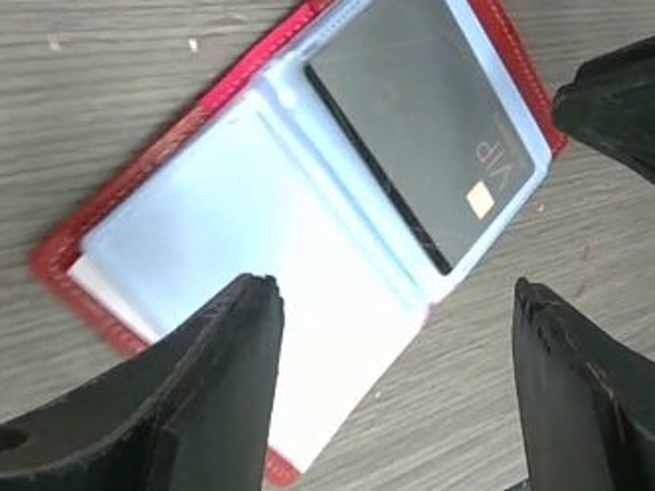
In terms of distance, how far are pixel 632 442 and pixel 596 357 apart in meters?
0.03

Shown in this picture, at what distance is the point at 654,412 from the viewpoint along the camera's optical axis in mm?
81

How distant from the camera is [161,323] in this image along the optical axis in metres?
0.21

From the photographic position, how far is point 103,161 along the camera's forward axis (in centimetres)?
19.9

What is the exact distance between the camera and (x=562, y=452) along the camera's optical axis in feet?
0.34

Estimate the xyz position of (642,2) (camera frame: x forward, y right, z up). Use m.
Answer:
(0.296, 0.126, 0.098)

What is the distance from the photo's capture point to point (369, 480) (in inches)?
10.25

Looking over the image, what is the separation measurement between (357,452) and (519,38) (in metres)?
0.15

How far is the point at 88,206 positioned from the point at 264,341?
3.23 inches

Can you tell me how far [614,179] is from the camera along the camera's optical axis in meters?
0.30

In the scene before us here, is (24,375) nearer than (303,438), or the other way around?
(24,375)

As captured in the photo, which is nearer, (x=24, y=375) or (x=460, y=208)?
(x=24, y=375)

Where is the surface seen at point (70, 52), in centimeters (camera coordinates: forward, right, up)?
(19.1, -6.1, 4.6)

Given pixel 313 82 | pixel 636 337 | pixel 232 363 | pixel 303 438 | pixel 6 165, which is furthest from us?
pixel 636 337

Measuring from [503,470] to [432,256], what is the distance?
102mm

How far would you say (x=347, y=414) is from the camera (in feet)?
0.81

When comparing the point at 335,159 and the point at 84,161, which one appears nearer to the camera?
the point at 84,161

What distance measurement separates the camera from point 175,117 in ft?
0.68

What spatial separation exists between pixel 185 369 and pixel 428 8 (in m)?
0.16

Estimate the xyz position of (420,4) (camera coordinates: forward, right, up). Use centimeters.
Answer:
(22.9, 2.8, 7.2)

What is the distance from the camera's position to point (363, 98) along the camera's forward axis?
0.733ft

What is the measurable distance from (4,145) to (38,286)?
0.03 m

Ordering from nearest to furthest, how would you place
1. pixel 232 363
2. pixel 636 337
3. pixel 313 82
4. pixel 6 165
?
pixel 232 363 → pixel 6 165 → pixel 313 82 → pixel 636 337
